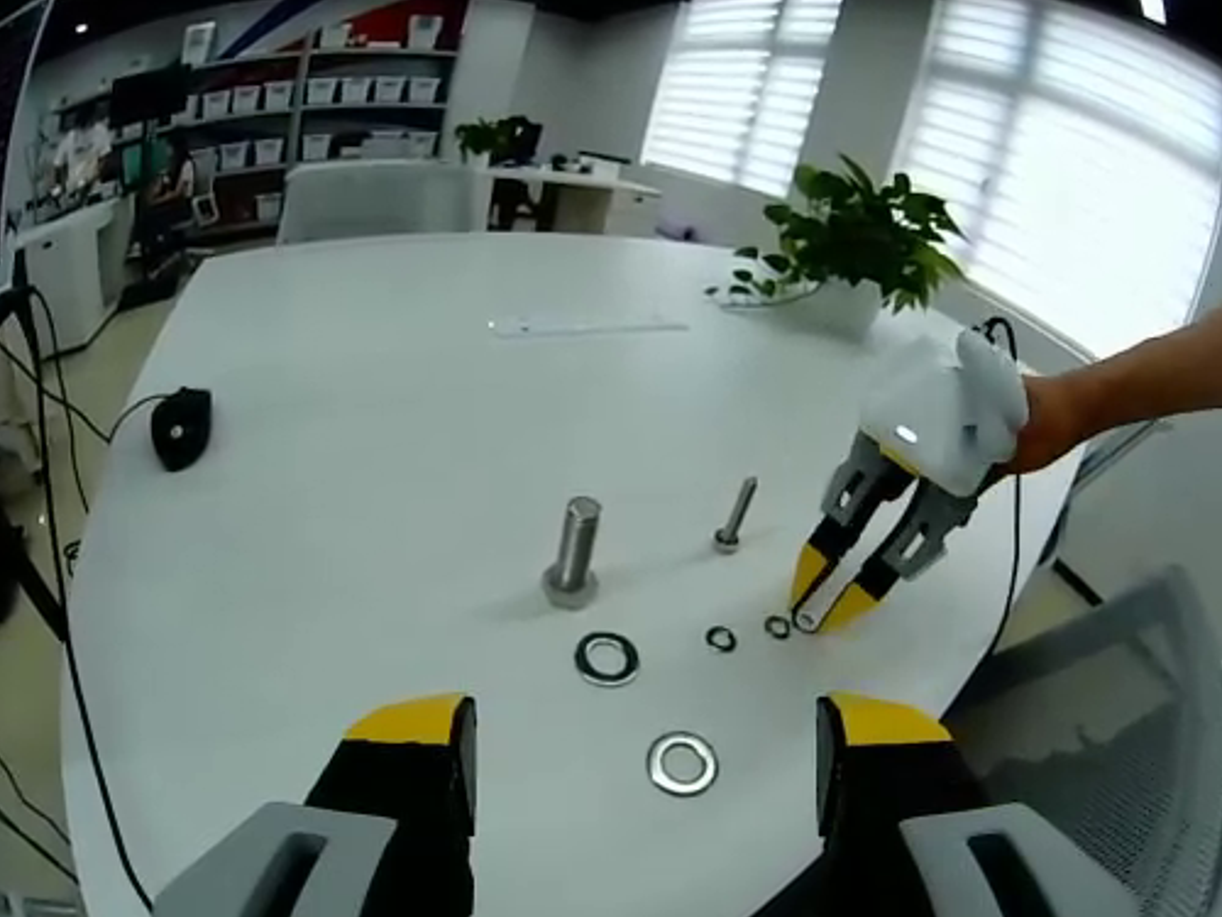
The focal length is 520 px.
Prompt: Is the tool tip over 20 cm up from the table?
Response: No.

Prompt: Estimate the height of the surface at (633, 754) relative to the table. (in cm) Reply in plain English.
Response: Its height is 0.0 cm.

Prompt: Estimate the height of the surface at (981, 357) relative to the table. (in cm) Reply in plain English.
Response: Its height is 20.8 cm.

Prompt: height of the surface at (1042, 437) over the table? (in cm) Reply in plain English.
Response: It's 17.7 cm up.

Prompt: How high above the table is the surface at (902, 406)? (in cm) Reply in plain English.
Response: It's 16.9 cm up.

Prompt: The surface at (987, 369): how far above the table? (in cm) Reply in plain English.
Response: Its height is 20.5 cm.

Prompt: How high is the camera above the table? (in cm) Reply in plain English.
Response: It's 24.3 cm up.

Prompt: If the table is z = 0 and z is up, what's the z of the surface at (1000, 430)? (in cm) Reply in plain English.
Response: It's 18.3 cm up.

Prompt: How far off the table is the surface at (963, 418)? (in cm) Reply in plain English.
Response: It's 17.8 cm up.

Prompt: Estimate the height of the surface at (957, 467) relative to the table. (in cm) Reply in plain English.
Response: It's 15.6 cm up.

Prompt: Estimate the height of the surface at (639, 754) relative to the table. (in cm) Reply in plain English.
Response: It's 0.0 cm up.

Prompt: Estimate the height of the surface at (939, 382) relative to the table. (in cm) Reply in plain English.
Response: It's 18.7 cm up.

